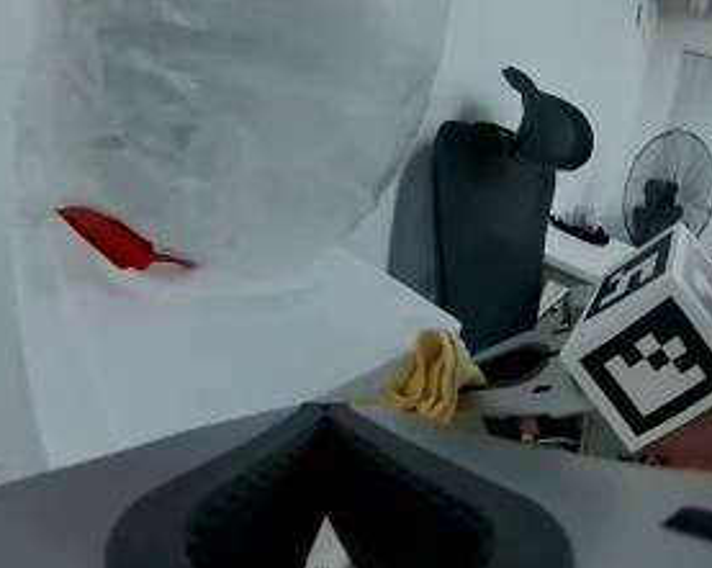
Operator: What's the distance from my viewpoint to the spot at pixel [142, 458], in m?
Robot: ~0.08 m
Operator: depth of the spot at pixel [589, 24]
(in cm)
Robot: ~107 cm
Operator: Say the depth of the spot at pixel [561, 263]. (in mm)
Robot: ~917 mm
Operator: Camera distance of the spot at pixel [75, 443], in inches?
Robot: ~5 in
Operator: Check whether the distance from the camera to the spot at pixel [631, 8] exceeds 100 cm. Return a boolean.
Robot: true
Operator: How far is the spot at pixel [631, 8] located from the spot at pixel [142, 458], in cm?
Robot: ~258 cm
